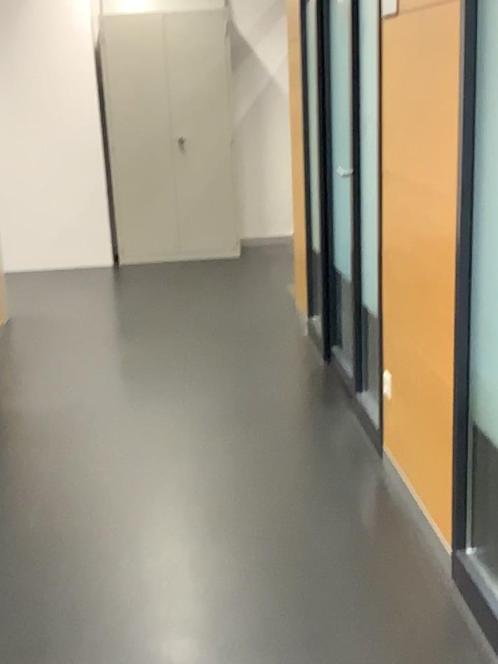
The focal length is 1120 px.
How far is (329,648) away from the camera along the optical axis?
285cm

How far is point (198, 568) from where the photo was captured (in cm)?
337

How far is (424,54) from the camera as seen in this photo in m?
3.35

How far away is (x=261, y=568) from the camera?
3.35 m

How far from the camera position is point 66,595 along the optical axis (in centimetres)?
322

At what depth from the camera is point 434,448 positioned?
353 cm

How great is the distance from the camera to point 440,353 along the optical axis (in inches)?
133

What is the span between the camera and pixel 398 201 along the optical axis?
371cm

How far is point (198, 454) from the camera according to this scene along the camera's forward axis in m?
4.44
